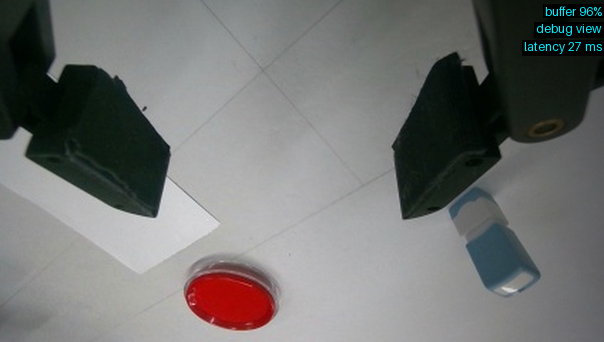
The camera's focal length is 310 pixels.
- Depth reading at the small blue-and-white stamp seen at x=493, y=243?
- Close to 160 millimeters.
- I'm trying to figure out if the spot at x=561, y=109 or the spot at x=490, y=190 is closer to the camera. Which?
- That would be the spot at x=561, y=109.
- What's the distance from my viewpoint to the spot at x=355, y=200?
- Around 201 millimeters.
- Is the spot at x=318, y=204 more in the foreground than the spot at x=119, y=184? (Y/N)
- N
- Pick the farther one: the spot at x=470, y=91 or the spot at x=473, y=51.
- The spot at x=473, y=51.
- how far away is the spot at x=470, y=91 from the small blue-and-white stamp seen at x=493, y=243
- Roughly 119 millimeters.
